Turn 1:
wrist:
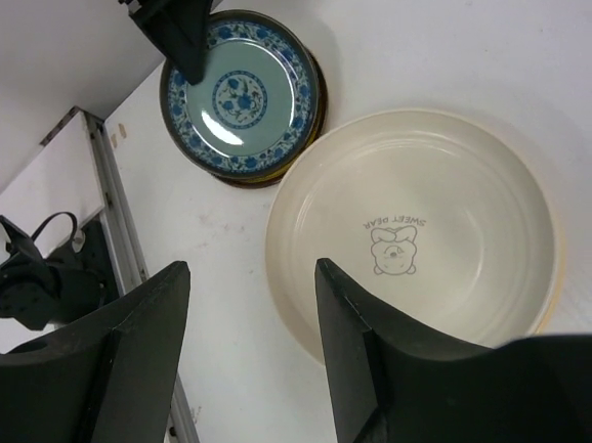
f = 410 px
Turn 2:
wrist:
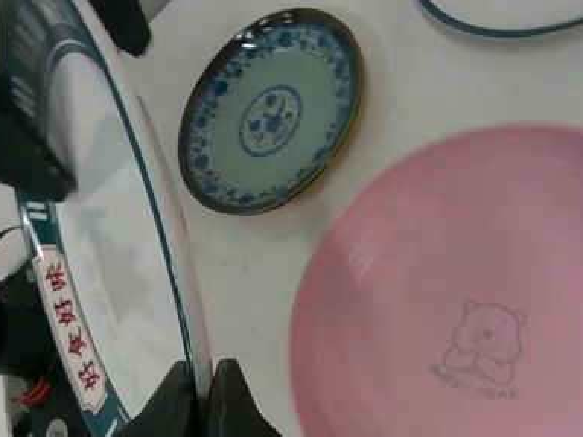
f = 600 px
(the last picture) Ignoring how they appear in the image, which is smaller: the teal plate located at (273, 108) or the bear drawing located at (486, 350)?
bear drawing

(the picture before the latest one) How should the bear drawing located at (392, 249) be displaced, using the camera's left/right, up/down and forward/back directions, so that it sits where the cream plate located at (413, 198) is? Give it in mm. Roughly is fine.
right by 15; up by 38; forward by 1

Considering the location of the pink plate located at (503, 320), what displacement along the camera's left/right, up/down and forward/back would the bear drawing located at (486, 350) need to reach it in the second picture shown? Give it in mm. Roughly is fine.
right by 7; up by 15; back by 2

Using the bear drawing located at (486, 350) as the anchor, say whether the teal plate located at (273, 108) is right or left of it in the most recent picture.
left

